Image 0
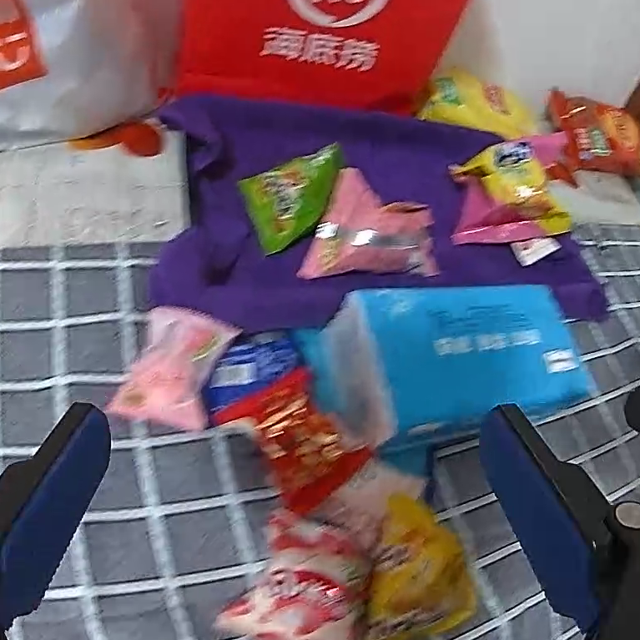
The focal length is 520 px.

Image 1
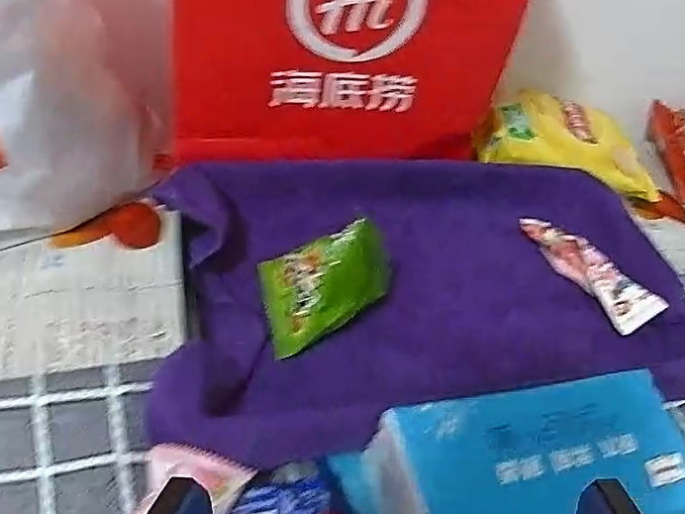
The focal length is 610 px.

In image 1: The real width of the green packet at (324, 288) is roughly 5.2 cm.
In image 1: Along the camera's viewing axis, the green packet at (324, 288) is 32.9 cm out.
